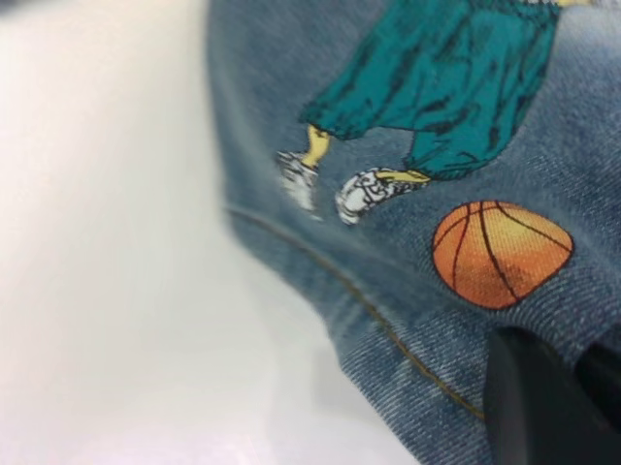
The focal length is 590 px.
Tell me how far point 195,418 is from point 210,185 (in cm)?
10.7

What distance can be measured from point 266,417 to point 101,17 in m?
0.193

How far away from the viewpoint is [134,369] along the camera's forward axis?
279mm

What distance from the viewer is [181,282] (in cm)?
27.0

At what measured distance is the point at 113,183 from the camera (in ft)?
0.894

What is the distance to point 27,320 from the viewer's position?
289mm

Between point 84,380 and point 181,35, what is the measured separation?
0.166 m

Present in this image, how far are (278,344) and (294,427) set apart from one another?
37 millimetres

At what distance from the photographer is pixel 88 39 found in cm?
27.1

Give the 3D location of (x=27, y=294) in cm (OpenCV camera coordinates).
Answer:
(-13.8, 2.6, 28.7)

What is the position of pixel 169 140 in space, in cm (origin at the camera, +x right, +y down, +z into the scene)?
(-6.6, -4.4, 26.7)

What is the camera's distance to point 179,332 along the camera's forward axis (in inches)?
10.72

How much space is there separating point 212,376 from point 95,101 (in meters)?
0.136

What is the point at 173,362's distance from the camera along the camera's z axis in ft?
0.900

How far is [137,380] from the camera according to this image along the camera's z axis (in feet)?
0.914

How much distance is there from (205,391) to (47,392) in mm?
81

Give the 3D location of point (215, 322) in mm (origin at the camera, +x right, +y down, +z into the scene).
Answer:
(-45, 38, 268)

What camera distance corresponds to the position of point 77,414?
0.942 ft
